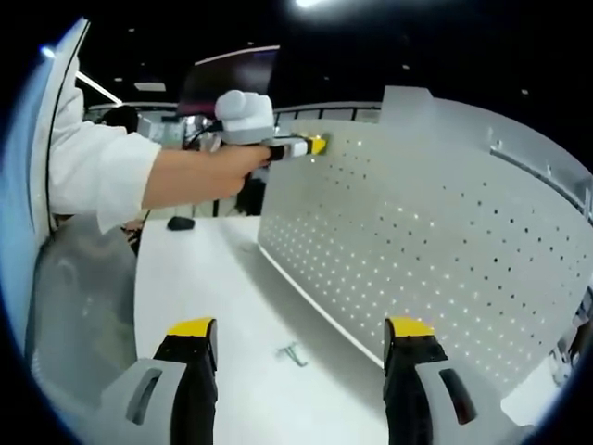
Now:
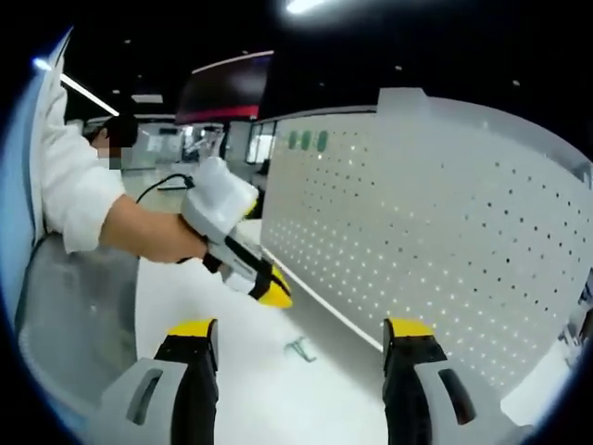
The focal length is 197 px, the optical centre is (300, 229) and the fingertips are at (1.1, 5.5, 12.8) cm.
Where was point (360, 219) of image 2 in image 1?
[363, 217]
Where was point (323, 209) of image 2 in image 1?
[325, 206]
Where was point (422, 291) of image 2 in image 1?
[421, 294]
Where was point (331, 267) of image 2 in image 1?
[329, 269]
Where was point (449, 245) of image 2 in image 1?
[452, 249]
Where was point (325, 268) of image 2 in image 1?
[323, 270]
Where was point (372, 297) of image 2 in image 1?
[371, 297]
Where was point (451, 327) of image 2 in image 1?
[449, 332]
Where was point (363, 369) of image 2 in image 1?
[354, 375]
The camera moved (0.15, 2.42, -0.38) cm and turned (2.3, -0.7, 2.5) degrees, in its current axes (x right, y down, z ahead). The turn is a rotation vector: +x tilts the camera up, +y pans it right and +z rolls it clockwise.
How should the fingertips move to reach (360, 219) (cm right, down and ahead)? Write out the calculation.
Match in image 1: (363, 217)
Lens distortion: small
Without the rotation = (363, 217) rotated by (-2.3, 0.7, -2.5) degrees = (365, 222)
Parallax in x = 365 - 360 = 5 px, too small to triangulate
Depth by eye ≈ 30.8 cm
Right of the camera ≈ 9.9 cm
Down from the camera ≈ -1.6 cm
From the fingertips = (right, down, depth) - fingertips = (9.9, -1.6, 30.8) - (1.1, 5.5, 12.8) = (8.8, -7.1, 18.0) cm
Between the fingers? no
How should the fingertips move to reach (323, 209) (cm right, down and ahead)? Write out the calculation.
Match in image 1: (325, 206)
Lens distortion: small
Without the rotation = (325, 206) rotated by (-2.3, 0.7, -2.5) degrees = (326, 213)
Parallax in y = 213 - 209 = 4 px, too small to triangulate
Depth by eye ≈ 37.2 cm
Right of the camera ≈ 4.5 cm
Down from the camera ≈ -3.7 cm
From the fingertips = (right, down, depth) - fingertips = (4.5, -3.7, 37.2) - (1.1, 5.5, 12.8) = (3.4, -9.2, 24.4) cm
Between the fingers? no
